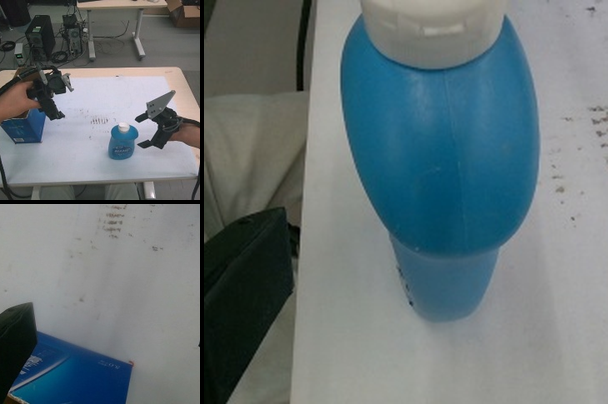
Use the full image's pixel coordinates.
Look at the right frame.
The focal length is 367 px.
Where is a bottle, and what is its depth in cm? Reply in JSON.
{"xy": [443, 144], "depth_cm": 8.4}
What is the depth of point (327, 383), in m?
0.214
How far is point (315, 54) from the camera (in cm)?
32.8
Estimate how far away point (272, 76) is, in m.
1.190
